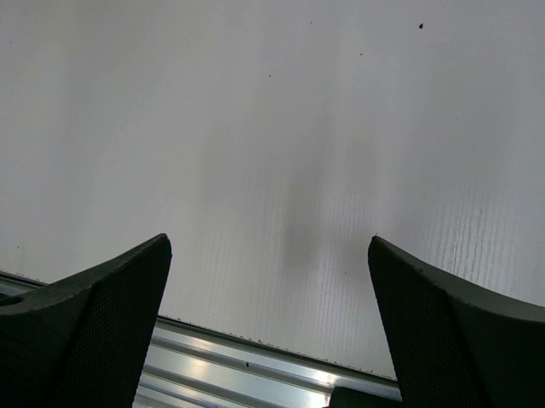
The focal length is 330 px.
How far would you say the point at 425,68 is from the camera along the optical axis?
26.4 centimetres

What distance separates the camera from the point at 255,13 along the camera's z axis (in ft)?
1.02

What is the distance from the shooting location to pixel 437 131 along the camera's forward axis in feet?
0.85

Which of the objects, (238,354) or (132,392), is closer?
(132,392)

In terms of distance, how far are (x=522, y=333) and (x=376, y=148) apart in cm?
23.2

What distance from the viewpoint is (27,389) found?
0.07 metres

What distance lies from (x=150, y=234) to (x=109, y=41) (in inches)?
8.60

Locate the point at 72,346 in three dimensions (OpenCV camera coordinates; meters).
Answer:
(-0.050, 0.036, 0.082)

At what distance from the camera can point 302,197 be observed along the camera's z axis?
11.35 inches

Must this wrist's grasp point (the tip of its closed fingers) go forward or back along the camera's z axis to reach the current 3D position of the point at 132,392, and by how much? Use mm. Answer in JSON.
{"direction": "back", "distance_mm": 35}

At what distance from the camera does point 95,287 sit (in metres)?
0.09

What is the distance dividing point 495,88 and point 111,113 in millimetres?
358

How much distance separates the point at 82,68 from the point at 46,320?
38.6cm

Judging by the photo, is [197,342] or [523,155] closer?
[523,155]

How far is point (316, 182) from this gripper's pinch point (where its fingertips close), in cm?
14.6

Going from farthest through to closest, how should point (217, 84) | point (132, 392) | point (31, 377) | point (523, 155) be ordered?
point (217, 84) → point (523, 155) → point (132, 392) → point (31, 377)

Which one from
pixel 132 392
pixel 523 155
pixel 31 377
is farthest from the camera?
pixel 523 155

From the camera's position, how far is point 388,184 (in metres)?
0.27

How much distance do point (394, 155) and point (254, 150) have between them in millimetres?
121

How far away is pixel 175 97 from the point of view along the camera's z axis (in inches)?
13.07

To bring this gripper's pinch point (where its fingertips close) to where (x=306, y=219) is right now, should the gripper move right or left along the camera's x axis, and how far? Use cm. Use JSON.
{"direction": "right", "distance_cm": 3.0}

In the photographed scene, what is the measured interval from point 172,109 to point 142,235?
5.13 inches

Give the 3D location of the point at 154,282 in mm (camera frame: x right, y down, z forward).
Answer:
(-48, 32, 133)

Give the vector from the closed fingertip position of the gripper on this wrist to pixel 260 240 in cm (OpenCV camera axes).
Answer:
(-0.9, 1.5, 14.9)

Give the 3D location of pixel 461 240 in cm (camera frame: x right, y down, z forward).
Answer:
(14.2, 2.8, 25.0)

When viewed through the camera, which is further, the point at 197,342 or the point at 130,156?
the point at 130,156

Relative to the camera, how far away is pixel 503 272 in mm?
241
